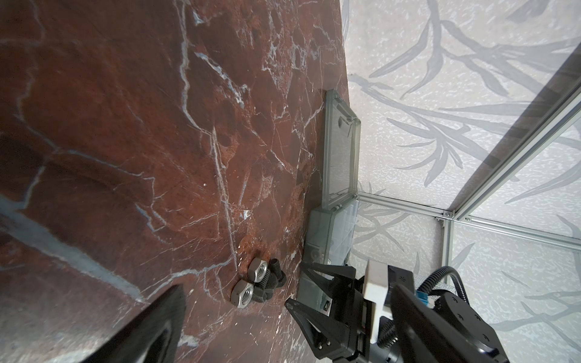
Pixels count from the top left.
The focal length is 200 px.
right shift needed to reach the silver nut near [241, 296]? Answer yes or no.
no
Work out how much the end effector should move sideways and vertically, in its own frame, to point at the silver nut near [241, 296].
left 0.050 meters, down 0.114 meters
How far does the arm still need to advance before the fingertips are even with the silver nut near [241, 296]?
0.082 meters
